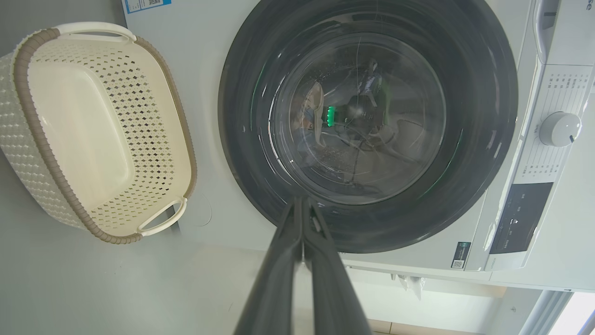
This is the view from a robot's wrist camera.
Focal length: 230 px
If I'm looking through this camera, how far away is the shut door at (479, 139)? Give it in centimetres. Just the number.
30.6
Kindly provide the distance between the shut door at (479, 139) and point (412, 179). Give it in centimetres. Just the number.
10.5
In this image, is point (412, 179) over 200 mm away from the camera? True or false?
true
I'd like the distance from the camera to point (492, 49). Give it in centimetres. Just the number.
25.3
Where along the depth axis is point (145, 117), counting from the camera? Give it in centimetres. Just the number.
38.1
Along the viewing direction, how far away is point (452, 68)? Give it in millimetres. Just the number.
293
